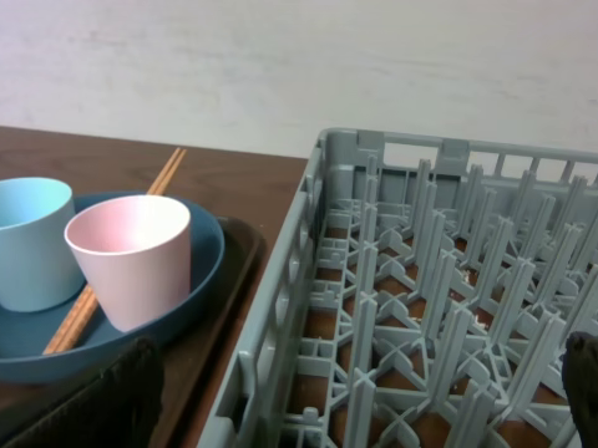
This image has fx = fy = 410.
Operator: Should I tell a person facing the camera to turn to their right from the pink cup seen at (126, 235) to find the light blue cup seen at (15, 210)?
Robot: yes
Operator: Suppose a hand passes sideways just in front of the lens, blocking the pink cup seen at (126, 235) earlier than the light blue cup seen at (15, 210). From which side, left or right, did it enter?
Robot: right
